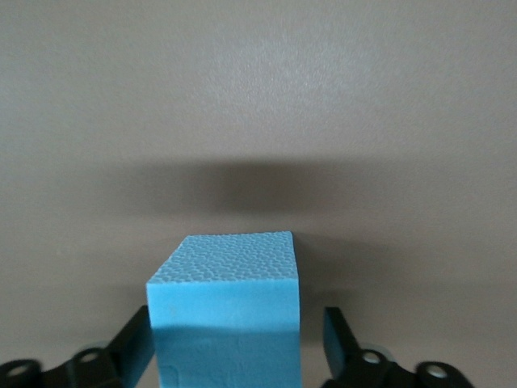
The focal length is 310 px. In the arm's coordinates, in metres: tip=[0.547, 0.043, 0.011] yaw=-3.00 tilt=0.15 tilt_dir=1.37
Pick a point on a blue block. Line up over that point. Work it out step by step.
Blue block: pixel (223, 298)
Going straight down, the gripper lands at: (241, 315)
Offset right in the picture ≈ -0.001 m
Offset up in the picture ≈ 0.035 m
Picture right, in the arm's axes = (cos(yaw), sin(yaw)) = (cos(-3.00), sin(-3.00)) = (-0.990, -0.141)
Picture up, in the arm's axes = (-sin(yaw), cos(yaw)) = (0.141, -0.990)
Move = offset right · picture right + offset up · picture up = -0.001 · (-0.990, -0.141) + 0.035 · (0.141, -0.990) = (0.006, -0.035) m
Goal = tip + move = (0.547, 0.043) + (0.006, -0.035) = (0.553, 0.008) m
Distance to move = √(0.006² + (-0.035)²) = 0.036 m
Lined up before moving (within 0.02 m)? 0.036 ≥ 0.02, so no
